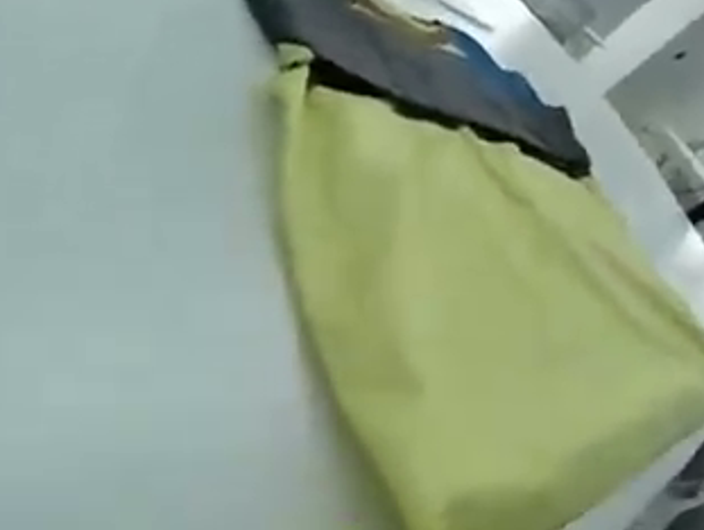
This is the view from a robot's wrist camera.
The spot at 476,152 — depth? Round it.
29 centimetres
Of the spot at 204,78 and the spot at 71,173, which sits deeper in the scene?
the spot at 204,78
what is distance of the spot at 327,80 to the camera
Round it.
26 centimetres
checking depth order, the spot at 542,356 or the spot at 69,146 nearer the camera?
the spot at 69,146
Say the depth of the spot at 519,218. Round it.
27 centimetres
Distance of the spot at 69,146 relative to the spot at 476,152? Round it.
23 centimetres
